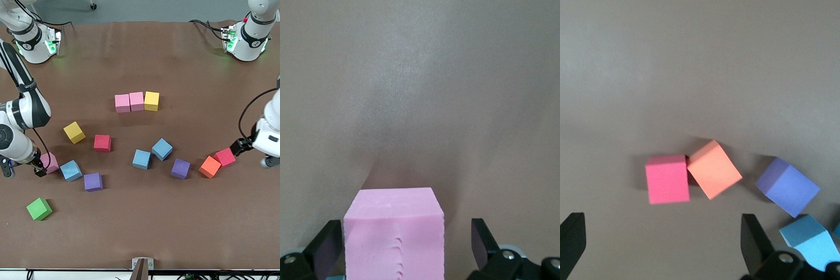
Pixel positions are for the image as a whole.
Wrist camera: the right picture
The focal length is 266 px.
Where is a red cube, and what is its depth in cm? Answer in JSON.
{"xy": [667, 179], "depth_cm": 39.7}
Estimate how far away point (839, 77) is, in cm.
44.0
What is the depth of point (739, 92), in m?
0.445
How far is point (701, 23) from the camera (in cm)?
43.5
